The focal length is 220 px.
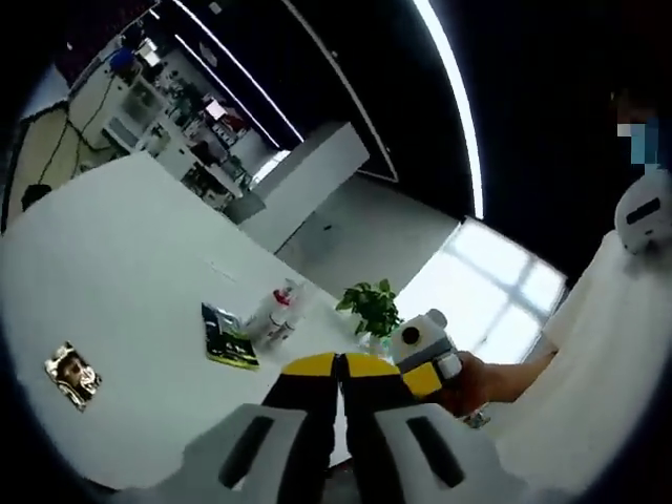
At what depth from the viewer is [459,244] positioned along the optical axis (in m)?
2.633

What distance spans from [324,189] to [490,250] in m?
2.497

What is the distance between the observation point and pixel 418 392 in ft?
0.423

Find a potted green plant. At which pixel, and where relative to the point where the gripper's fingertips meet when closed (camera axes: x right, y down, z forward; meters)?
(370,306), offset (0.161, 0.231, 1.006)

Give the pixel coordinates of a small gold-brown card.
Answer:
(71,376)

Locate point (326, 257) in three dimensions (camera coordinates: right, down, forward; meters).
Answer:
(-0.219, 0.088, 3.505)

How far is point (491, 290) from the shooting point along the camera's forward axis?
2.141 metres

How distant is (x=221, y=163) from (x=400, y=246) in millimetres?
3189

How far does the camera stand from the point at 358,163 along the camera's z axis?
3.302 meters

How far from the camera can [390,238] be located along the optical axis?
3172mm

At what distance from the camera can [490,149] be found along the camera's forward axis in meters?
1.714

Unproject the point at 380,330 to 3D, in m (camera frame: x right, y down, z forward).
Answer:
(0.215, 0.412, 1.109)

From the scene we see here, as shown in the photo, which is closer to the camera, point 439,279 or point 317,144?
point 439,279

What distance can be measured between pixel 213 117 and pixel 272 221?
3295 millimetres

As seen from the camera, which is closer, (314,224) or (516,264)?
(516,264)

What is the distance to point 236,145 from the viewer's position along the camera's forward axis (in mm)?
4712

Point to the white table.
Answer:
(126, 273)

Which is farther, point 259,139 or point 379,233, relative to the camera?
point 259,139

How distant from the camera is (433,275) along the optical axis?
260.7cm

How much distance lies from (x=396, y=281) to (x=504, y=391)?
264.2 centimetres
